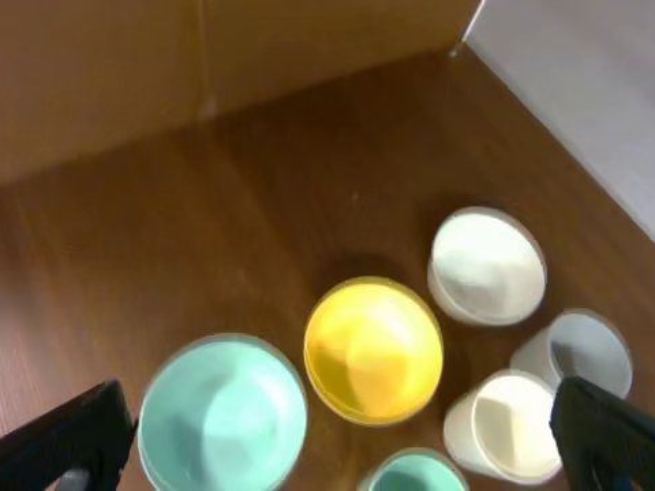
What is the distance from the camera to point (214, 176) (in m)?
0.496

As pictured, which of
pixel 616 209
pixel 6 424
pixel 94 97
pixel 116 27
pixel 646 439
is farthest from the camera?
pixel 616 209

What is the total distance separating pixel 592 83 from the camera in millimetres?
546

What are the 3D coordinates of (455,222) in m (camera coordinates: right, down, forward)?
(0.132, -0.023, 0.453)

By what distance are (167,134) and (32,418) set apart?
0.310m

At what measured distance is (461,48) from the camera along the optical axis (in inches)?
26.94

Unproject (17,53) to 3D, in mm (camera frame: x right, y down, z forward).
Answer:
(-250, -155, 366)

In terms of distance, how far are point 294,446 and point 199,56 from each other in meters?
0.385

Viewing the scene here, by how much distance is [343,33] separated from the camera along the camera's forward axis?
0.543 metres

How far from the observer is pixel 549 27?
22.37 inches

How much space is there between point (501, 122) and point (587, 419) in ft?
1.997

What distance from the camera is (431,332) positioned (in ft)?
1.300

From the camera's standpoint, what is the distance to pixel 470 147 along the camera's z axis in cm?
58.2

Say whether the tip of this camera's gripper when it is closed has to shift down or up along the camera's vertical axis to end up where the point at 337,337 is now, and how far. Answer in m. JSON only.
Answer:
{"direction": "down", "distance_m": 0.052}

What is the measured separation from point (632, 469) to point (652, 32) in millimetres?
575

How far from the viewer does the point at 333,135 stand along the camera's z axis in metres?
0.553

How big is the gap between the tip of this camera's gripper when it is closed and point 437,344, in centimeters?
31.6

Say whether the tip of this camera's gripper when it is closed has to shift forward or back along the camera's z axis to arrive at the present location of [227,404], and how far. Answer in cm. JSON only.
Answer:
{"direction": "forward", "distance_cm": 27.1}

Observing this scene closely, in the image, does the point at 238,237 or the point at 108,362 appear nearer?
the point at 108,362

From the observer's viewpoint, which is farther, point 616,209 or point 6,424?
point 616,209

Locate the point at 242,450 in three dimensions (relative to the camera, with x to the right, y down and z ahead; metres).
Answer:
(-0.068, 0.164, 0.355)

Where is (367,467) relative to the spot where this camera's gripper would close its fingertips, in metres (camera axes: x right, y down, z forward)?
(0.031, 0.155, 0.279)

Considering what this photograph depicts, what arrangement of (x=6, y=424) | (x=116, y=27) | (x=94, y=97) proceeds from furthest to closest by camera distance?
(x=94, y=97) > (x=116, y=27) > (x=6, y=424)

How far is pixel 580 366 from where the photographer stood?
1.296 ft

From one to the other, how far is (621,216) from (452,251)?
280mm

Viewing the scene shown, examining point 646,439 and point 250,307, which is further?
point 250,307

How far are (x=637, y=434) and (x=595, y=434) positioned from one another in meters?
0.012
